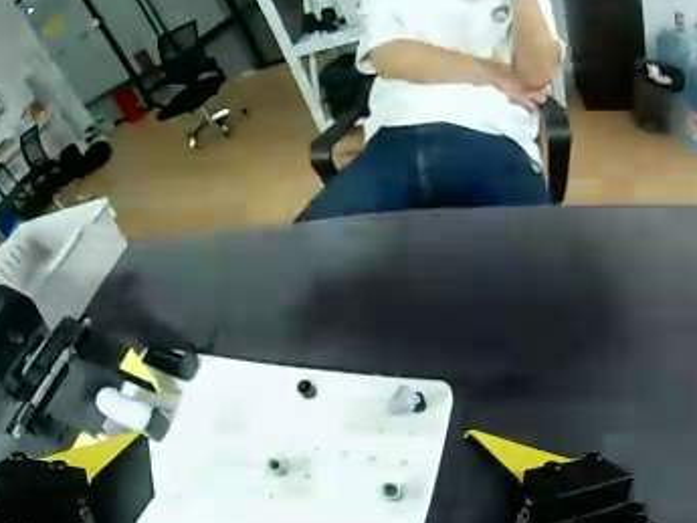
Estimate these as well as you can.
the depth at the board seen at (304, 517)? Tell me briefly.
About 232 millimetres from the camera.
The board seen at (304, 517) to the spot at pixel (150, 172), how far? Tell me briefly.
approx 3187 millimetres
From the spot at pixel (217, 55), how far is the spot at pixel (578, 416)? Tell me briefly.
About 4393 millimetres apart.
